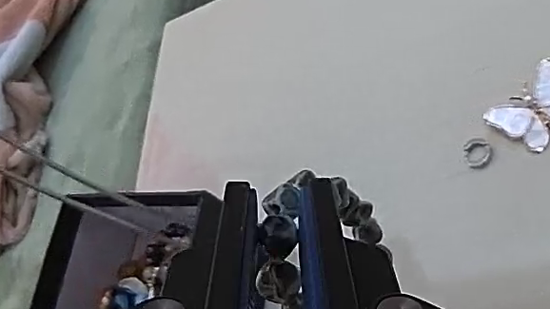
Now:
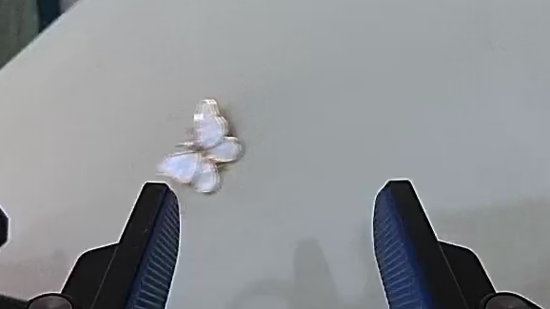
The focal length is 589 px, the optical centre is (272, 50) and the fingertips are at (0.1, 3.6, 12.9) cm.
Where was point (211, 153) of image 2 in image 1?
[546, 112]
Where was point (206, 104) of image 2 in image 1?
[544, 64]
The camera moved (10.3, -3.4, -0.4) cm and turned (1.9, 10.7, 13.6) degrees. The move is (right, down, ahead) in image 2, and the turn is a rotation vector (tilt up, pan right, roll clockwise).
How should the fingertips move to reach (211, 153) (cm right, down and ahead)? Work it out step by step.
Same point in image 1: (546, 112)
Lens distortion: too large to triangulate
Estimated depth ≈ 25.3 cm
Right of the camera = (x − centre x) × depth ÷ focal length = (211 − 272) × 25.3 ÷ 589 = -2.6 cm
Down from the camera = (y − centre y) × depth ÷ focal length = (153 − 50) × 25.3 ÷ 589 = 4.4 cm
From the fingertips = (right, down, depth) − fingertips = (-2.6, 4.4, 25.3) − (0.1, 3.6, 12.9) = (-2.7, 0.8, 12.4) cm
Between the fingers? no
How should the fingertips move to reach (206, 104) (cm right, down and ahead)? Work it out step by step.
Same point in image 1: (544, 64)
Lens distortion: too large to triangulate
Estimated depth ≈ 25.8 cm
Right of the camera = (x − centre x) × depth ÷ focal length = (206 − 272) × 25.8 ÷ 589 = -2.9 cm
Down from the camera = (y − centre y) × depth ÷ focal length = (104 − 50) × 25.8 ÷ 589 = 2.4 cm
From the fingertips = (right, down, depth) − fingertips = (-2.9, 2.4, 25.8) − (0.1, 3.6, 12.9) = (-3.0, -1.2, 12.9) cm
Between the fingers? no
